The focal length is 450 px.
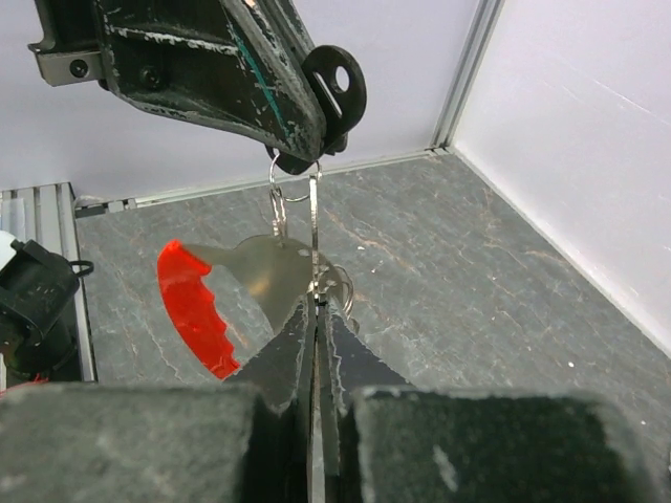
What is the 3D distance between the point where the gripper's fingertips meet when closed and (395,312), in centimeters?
47.7

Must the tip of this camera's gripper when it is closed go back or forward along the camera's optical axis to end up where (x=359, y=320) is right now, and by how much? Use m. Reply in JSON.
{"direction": "forward", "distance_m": 0.448}

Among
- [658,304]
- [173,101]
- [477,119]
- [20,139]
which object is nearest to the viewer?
[173,101]

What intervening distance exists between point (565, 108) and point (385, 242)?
36.0 cm

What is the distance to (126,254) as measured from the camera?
0.613m

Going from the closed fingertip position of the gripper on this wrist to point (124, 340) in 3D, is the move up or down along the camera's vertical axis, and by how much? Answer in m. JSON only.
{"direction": "down", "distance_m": 0.087}

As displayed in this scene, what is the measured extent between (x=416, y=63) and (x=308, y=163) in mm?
779

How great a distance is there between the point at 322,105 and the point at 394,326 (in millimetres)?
499

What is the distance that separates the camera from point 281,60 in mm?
121

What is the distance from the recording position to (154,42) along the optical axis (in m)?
0.141

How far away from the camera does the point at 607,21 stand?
0.645 metres

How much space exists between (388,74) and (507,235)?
354 mm

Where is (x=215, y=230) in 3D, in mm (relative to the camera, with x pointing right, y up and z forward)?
(-179, 32, 671)

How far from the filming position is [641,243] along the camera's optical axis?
0.670 m

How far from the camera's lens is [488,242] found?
0.747 m

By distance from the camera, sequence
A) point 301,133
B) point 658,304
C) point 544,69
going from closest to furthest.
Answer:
point 301,133 < point 658,304 < point 544,69

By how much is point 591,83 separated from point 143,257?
2.296 ft

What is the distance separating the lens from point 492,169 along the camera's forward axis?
0.887 metres

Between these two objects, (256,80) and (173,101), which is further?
(173,101)

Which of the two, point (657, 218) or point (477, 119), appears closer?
point (657, 218)

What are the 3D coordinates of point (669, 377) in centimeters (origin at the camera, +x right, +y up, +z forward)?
(44.4, -16.8, 60.9)

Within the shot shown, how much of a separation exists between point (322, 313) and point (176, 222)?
0.595 m

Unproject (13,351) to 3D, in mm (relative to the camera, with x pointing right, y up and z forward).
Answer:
(-301, -93, 410)

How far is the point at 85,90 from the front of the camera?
61.2 centimetres

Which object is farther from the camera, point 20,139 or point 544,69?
point 544,69

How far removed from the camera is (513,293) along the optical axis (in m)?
0.673

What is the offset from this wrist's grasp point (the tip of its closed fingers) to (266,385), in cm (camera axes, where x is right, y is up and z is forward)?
(-0.6, -0.5, -7.3)
